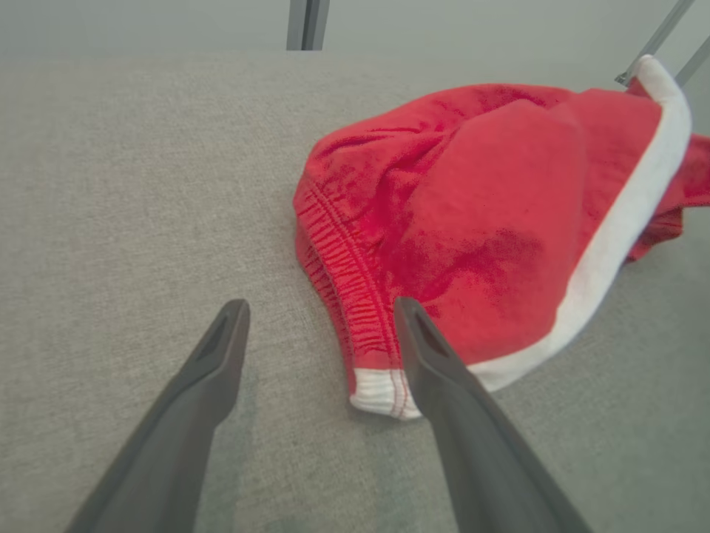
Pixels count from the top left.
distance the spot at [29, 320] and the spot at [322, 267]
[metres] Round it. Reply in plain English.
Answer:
The 3D distance between the spot at [29, 320] and the spot at [322, 267] comes to 0.11 m.
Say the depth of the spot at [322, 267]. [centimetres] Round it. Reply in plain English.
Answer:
Measured from the camera, the spot at [322, 267] is 16 cm away.
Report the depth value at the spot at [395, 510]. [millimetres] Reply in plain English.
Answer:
Looking through the camera, the spot at [395, 510] is about 123 mm away.
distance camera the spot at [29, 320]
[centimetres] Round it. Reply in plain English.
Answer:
The z-distance from the camera to the spot at [29, 320] is 12 cm.
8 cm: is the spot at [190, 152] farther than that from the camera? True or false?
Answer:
true
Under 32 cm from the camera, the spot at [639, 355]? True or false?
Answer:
true
